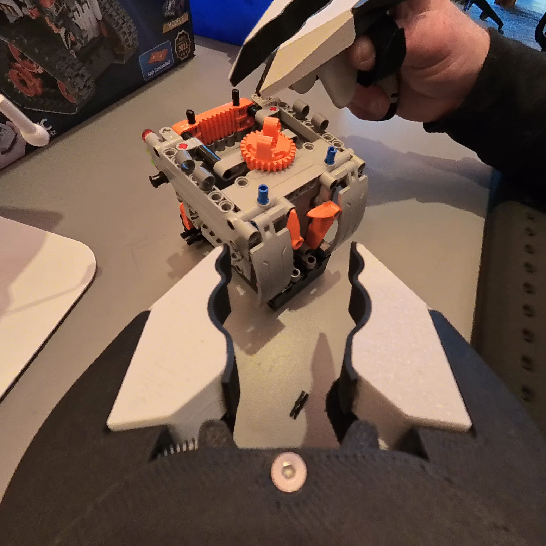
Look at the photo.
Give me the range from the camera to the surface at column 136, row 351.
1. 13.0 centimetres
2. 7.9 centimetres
2
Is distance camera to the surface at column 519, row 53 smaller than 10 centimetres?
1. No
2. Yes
1
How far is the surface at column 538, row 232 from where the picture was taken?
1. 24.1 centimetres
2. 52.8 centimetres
1
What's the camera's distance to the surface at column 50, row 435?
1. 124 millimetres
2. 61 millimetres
2
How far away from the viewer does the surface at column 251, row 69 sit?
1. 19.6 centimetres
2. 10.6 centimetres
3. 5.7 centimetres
1
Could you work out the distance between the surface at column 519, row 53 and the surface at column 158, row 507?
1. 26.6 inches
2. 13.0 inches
2
